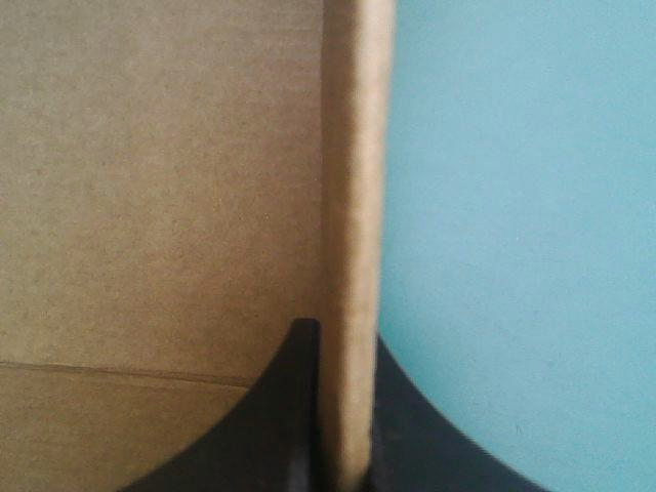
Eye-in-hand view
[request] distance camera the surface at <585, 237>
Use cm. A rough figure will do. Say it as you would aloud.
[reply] twenty-eight centimetres
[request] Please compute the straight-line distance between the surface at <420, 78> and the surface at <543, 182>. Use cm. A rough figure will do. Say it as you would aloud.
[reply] nine centimetres
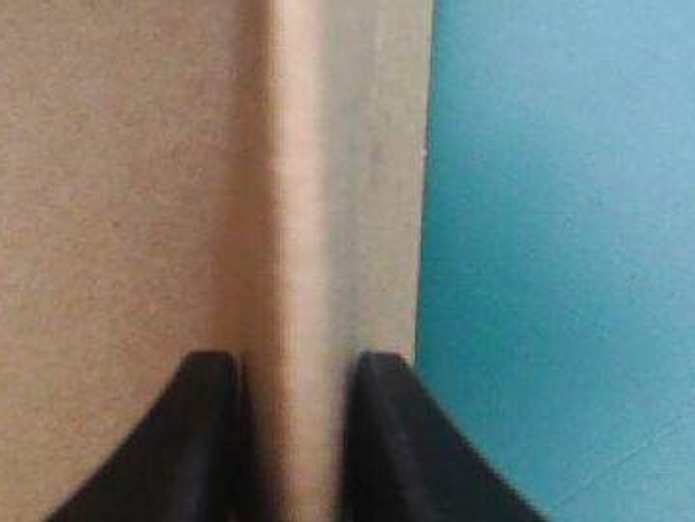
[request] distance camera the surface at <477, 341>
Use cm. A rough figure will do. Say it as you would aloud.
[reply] twenty centimetres
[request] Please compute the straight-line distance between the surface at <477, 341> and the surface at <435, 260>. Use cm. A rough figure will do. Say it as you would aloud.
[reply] two centimetres
